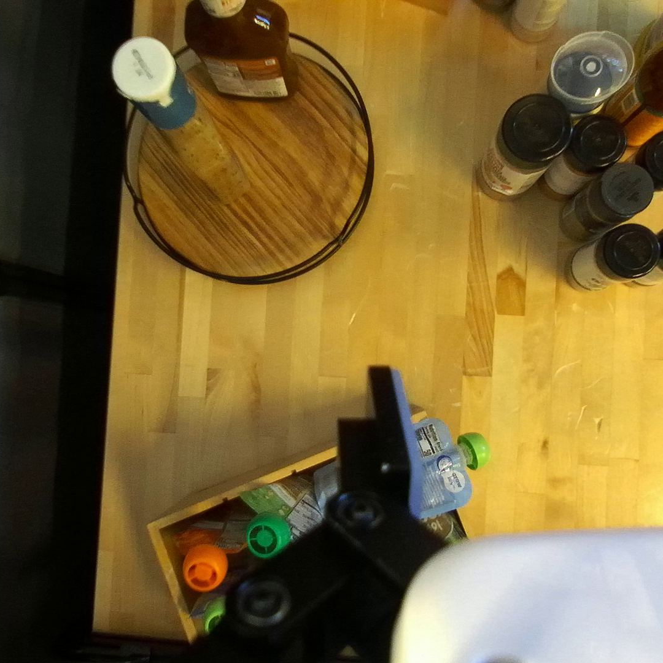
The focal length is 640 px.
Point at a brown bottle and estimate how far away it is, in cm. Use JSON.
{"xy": [237, 28], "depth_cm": 49.5}
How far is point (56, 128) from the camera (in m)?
0.84
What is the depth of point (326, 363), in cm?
64.2
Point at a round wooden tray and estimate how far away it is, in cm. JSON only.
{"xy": [257, 240], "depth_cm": 62.7}
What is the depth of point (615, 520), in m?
0.61
